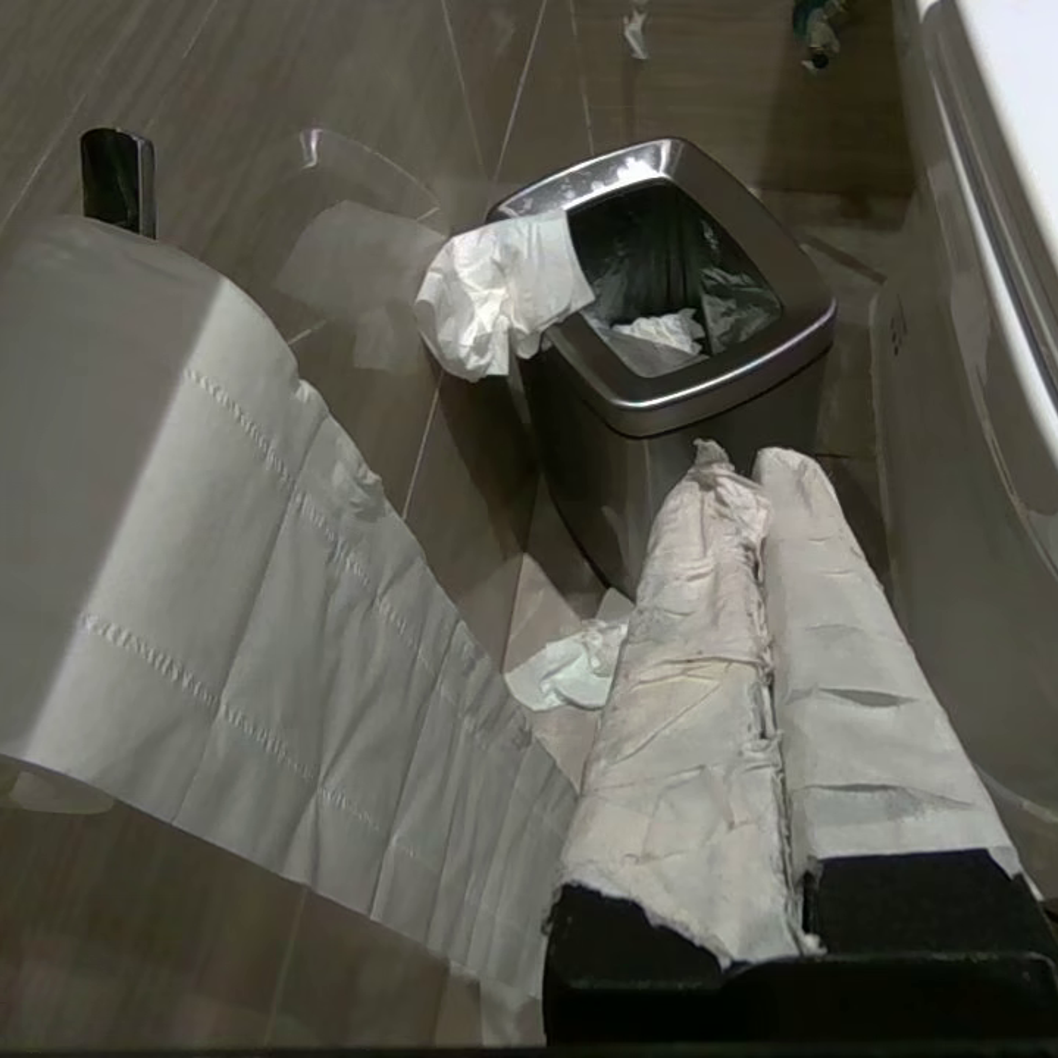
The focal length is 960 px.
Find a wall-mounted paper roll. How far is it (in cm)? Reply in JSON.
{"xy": [113, 597], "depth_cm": 16.3}
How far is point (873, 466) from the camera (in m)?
0.919
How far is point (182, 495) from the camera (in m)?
0.178
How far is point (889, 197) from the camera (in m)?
1.092
